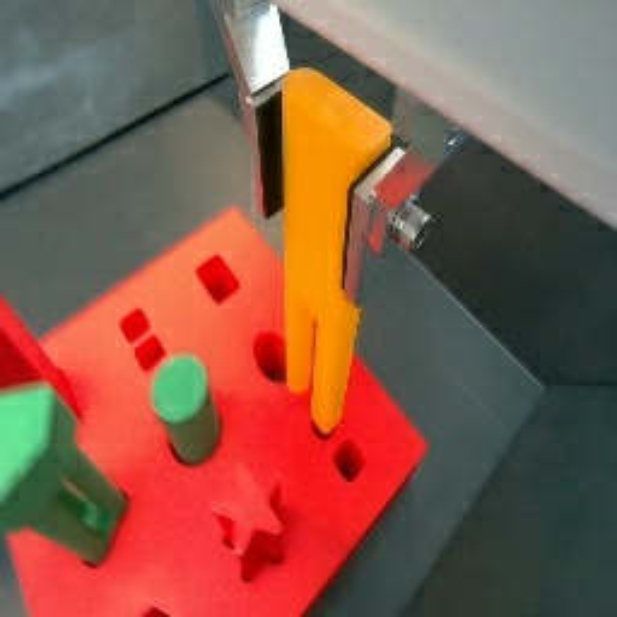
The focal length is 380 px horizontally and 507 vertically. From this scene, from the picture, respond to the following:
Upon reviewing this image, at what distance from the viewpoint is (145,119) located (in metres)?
0.490

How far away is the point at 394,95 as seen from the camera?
35.5 cm

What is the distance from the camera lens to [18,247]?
0.389 m

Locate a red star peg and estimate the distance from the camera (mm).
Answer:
(242, 519), 183 mm

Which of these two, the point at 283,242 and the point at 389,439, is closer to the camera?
the point at 389,439

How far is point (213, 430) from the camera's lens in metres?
0.238

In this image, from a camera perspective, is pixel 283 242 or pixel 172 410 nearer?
pixel 172 410

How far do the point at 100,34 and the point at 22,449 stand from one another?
0.449 metres

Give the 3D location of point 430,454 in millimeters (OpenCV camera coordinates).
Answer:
(104, 88, 303)

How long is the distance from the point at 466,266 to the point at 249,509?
268 millimetres

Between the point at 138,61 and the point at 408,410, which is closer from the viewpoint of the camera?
the point at 408,410

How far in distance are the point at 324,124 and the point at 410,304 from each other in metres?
0.275

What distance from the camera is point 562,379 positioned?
1.044 ft

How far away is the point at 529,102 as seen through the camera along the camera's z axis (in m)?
0.060

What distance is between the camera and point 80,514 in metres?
0.220

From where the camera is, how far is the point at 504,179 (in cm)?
30.6

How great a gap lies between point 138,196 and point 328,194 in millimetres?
362

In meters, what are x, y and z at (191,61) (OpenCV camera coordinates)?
(-0.149, -0.252, 0.508)
